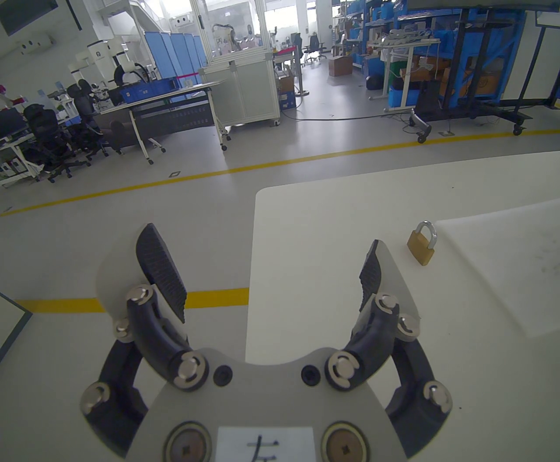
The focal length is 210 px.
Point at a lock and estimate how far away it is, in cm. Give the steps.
Position in the image: (422, 249)
Edges: (410, 235), (433, 247)
Span in the image = √((433 − 410)² + (247 − 235)²) = 26 px
Physical span ≈ 3.8 cm
Depth = focal length × physical span ÷ span in the image = 210 × 3.8 ÷ 26 = 30.7 cm
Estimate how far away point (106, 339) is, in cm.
111.8
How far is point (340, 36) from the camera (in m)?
4.30
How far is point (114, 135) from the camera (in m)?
3.05
